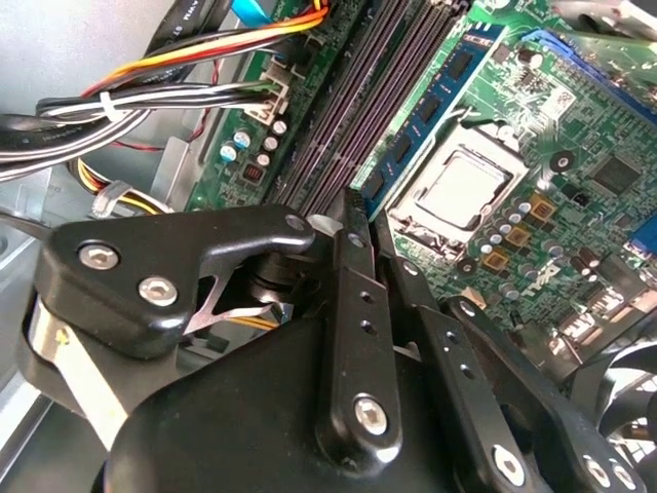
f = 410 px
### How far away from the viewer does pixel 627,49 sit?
12.2cm

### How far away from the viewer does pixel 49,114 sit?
13.1cm

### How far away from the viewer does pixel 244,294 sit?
11.1cm

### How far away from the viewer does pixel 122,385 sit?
6.6cm

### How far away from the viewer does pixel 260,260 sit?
11.0cm

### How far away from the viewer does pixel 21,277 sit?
14.5cm

